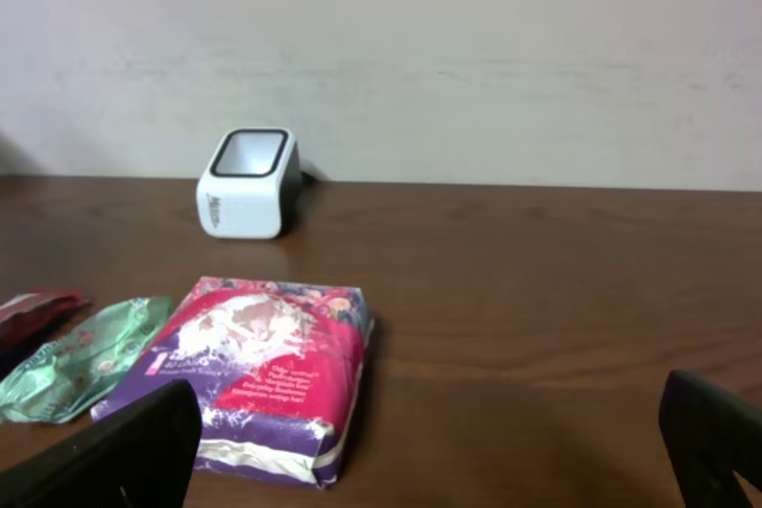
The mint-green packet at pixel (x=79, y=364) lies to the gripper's left.
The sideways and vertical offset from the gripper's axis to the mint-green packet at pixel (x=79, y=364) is 221 mm left and 116 mm down.
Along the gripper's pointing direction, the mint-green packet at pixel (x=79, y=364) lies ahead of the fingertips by 162 mm.
